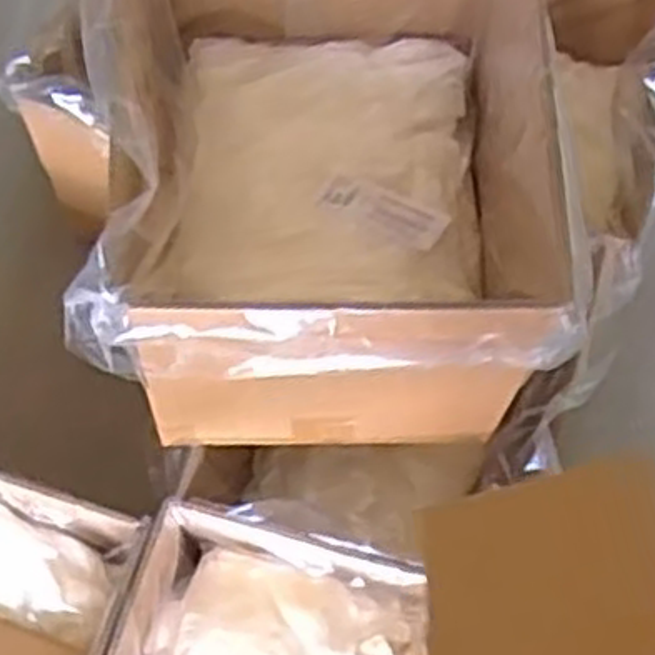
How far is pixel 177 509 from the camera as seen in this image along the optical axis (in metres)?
1.014

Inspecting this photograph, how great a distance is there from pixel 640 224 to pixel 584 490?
62.3 cm

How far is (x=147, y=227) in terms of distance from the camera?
832 millimetres

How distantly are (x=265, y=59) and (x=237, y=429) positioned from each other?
355mm

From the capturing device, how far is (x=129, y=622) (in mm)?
967

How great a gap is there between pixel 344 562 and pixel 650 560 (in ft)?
1.515

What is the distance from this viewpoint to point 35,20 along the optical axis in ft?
3.993

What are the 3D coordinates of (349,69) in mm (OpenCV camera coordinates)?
(20, -238, 1072)

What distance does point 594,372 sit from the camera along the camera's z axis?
108.2 centimetres

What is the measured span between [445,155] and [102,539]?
1.637 feet

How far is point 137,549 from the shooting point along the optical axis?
1.007m

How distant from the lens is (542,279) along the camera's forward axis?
84.6 centimetres

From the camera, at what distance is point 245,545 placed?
102.2cm

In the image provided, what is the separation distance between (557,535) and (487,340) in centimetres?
25.7

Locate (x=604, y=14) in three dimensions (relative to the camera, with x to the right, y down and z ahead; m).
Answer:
(0.318, -0.354, 1.319)

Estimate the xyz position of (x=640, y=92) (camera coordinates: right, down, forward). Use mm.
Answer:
(330, -243, 1197)

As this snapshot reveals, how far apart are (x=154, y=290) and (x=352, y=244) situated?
21.4 centimetres

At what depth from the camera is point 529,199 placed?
0.889 meters
